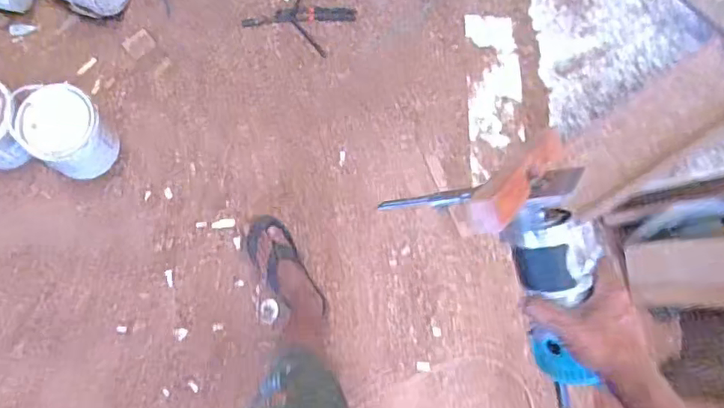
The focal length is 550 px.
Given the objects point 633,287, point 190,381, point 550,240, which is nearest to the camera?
point 550,240

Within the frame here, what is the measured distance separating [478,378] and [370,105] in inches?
30.30

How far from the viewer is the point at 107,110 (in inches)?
59.63

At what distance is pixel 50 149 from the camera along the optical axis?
4.196ft

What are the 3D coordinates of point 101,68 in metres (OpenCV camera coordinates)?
(-0.769, -0.398, 1.529)

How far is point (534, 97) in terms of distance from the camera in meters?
1.649

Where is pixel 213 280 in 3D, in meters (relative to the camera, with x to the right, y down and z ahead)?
(-0.387, 0.197, 1.400)

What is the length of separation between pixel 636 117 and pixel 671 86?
100mm

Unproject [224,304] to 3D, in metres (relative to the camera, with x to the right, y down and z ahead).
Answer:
(-0.355, 0.256, 1.396)

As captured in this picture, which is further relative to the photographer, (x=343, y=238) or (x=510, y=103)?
(x=510, y=103)

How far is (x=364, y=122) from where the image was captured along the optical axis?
5.084ft

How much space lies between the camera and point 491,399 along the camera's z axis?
4.692 feet

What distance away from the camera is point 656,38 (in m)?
1.468

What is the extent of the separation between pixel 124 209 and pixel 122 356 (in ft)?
1.243

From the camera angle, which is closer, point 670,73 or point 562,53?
point 670,73

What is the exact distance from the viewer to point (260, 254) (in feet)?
4.384

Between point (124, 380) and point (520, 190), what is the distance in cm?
115.0

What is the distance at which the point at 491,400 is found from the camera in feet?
4.691

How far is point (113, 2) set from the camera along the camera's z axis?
4.798 ft

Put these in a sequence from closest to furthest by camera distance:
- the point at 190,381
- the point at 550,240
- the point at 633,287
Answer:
the point at 550,240 < the point at 190,381 < the point at 633,287

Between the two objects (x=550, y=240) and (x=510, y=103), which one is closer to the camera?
(x=550, y=240)

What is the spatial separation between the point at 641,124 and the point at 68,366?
1.546 metres
